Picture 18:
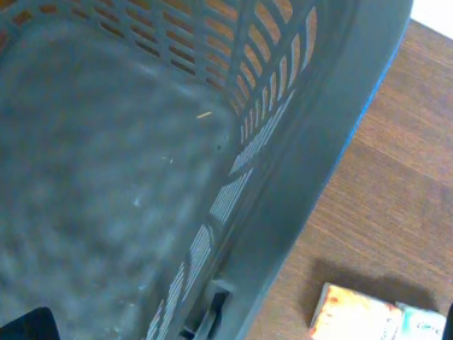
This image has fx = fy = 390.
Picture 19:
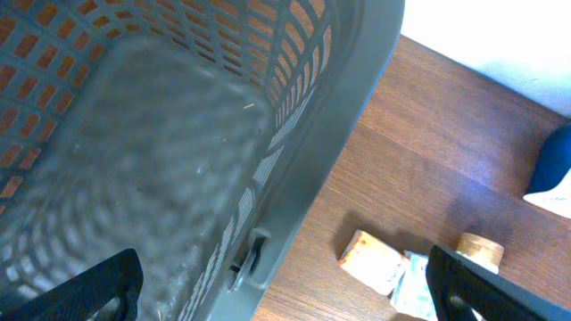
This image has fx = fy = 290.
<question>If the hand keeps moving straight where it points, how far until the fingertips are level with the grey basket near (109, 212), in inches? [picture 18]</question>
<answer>about 9.8 inches</answer>
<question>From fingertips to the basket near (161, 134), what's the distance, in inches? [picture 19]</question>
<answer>about 12.8 inches</answer>
